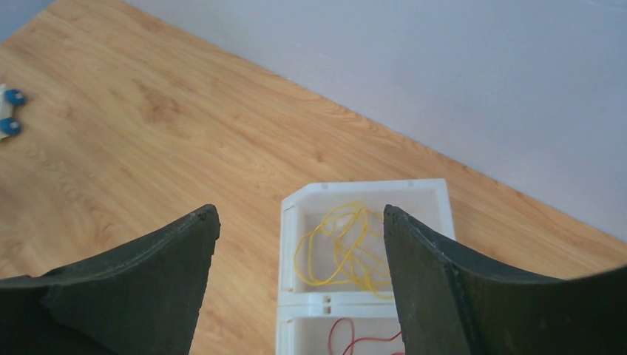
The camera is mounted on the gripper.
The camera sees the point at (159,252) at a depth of 92mm.
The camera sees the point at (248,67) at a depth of 527mm.
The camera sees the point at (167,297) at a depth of 97mm.
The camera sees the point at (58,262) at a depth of 424mm.
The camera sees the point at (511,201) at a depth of 385mm.
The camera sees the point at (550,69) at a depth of 248mm.
